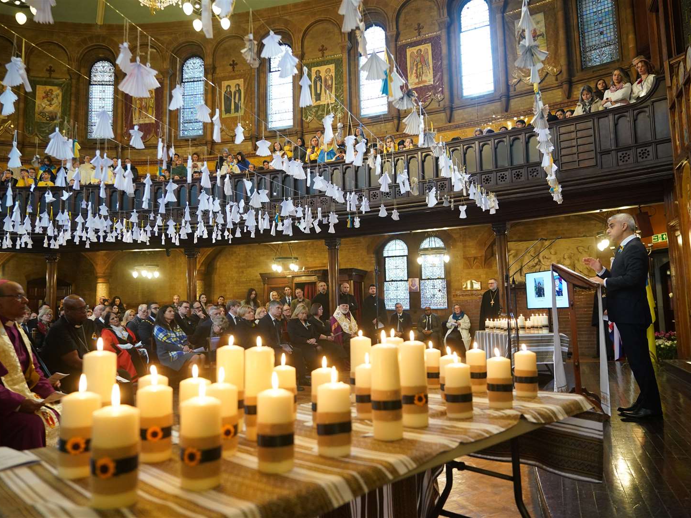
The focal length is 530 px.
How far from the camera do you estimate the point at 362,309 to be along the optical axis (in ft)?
44.1

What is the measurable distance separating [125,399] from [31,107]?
1773 centimetres

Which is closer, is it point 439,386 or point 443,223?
point 439,386

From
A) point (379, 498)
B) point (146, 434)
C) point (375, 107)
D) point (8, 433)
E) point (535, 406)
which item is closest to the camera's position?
point (146, 434)

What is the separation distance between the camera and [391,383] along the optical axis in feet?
4.84

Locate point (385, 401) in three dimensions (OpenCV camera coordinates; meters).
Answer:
(0.11, 0.40, 1.47)

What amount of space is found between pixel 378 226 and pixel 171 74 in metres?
10.5

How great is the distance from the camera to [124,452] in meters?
1.08

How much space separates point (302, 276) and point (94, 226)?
6340 mm

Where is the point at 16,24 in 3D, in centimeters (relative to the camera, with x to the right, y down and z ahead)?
(-1176, -840, 1886)

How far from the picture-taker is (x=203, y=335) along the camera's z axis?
9.63 m

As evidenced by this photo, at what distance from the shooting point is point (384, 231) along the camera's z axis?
13875 mm

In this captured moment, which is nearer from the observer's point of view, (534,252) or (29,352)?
(29,352)

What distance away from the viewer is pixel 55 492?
116 cm

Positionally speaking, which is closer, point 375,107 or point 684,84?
point 684,84

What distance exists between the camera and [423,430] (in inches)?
62.8

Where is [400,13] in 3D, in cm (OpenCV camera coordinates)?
(182, -804, 1727)

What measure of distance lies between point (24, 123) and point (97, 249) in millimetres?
6433

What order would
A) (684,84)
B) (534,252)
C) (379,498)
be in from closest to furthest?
(379,498)
(684,84)
(534,252)

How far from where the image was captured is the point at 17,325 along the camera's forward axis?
378cm

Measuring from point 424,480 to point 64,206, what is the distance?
52.2ft

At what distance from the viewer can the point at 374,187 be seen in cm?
1312

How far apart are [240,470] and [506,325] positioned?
25.8ft
